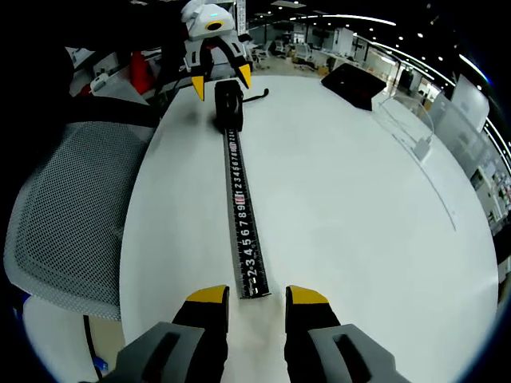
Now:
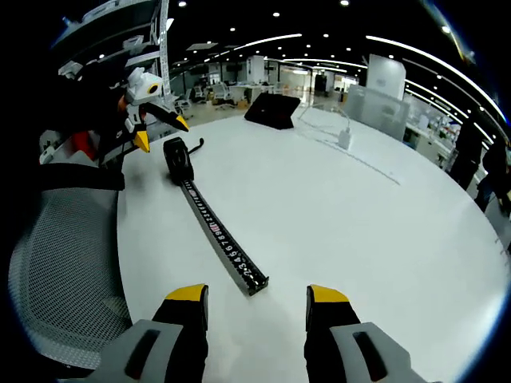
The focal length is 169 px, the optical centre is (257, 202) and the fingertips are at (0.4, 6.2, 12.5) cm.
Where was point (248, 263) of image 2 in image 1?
[258, 262]
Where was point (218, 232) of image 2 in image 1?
[241, 206]
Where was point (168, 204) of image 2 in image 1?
[203, 152]
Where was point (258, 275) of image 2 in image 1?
[261, 282]
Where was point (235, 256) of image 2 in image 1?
[247, 246]
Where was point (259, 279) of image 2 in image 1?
[260, 288]
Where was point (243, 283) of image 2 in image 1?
[240, 284]
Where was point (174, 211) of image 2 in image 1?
[205, 163]
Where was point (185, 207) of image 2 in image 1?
[219, 161]
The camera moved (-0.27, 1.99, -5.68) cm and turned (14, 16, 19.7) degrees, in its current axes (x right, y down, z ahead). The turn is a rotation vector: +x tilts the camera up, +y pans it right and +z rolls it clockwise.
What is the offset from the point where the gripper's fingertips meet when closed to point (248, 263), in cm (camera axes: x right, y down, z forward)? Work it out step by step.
In image 1: (258, 262)
Lens distortion: small
Corrected for the turn = (258, 262) rotated by (-14, -16, -19.7) degrees = (239, 319)
Parallax in y = 319 - 263 = 56 px
Pixels from centre = 319 - 202 = 117 px
Depth = (focal length · move down - pixels from centre · move ahead) / parallax = (169 · 1.99 - 117 · (-5.68)) / 56 = (336.31 - (-664.56)) / 56 = 1000.87 / 56 = 17.9 cm
Right of the camera ≈ -0.9 cm
Down from the camera ≈ 6.7 cm
Offset = (right, down, depth) - fingertips = (-0.9, 6.7, 17.9) - (0.4, 6.2, 12.5) = (-1.3, 0.5, 5.4) cm
If I closed now, would that point be between the fingertips? no
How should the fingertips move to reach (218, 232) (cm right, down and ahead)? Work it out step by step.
In image 1: (241, 206)
Lens distortion: small
Corrected for the turn = (241, 206) rotated by (-14, -16, -19.7) degrees = (200, 264)
Parallax in y = 264 - 232 = 32 px
Pixels from centre = 264 - 202 = 62 px
Depth = (focal length · move down - pixels from centre · move ahead) / parallax = (169 · 1.99 - 62 · (-5.68)) / 32 = (336.31 - (-352.16)) / 32 = 688.47 / 32 = 21.5 cm
Right of the camera ≈ -5.1 cm
Down from the camera ≈ 3.9 cm
Offset = (right, down, depth) - fingertips = (-5.1, 3.9, 21.5) - (0.4, 6.2, 12.5) = (-5.5, -2.3, 9.0) cm
If I closed now, would that point be between the fingertips? no
